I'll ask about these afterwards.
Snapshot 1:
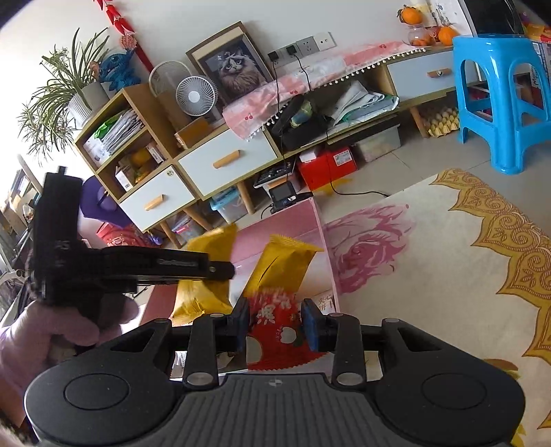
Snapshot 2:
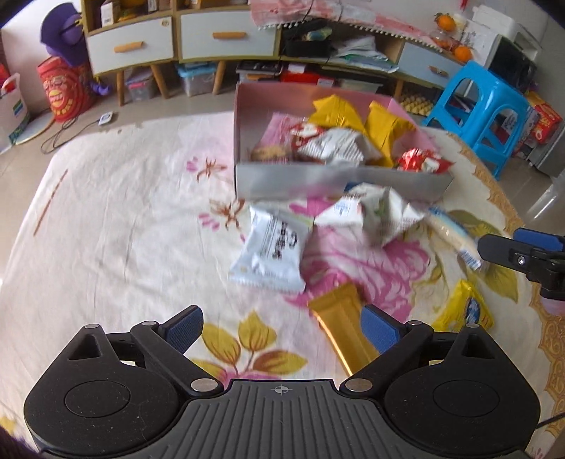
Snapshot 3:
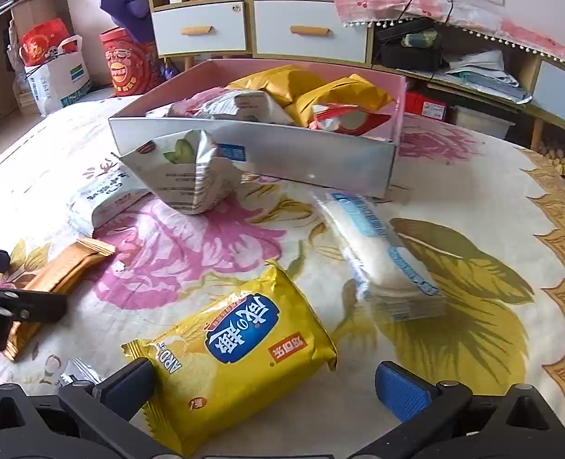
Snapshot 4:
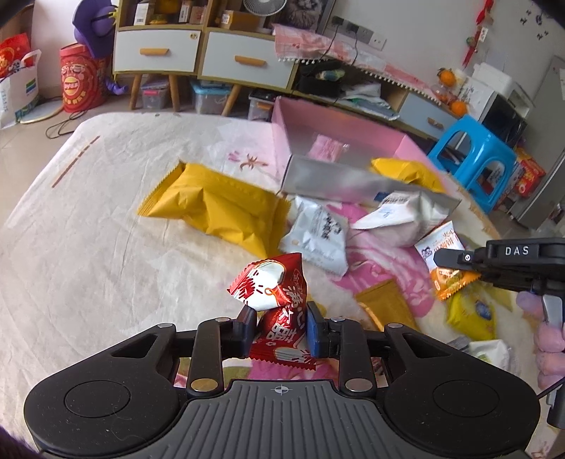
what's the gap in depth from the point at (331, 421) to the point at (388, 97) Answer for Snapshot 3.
around 15.5 cm
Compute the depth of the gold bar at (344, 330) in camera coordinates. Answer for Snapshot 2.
around 18.9 cm
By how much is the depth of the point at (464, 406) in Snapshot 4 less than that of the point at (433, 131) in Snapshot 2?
37.0 cm
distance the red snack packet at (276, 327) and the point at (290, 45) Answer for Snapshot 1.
around 120.5 cm
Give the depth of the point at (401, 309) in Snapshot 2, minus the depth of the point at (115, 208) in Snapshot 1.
-90.6 cm
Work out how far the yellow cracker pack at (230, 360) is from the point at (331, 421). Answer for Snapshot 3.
around 5.3 cm
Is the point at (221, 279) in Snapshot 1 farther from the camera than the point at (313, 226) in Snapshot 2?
no
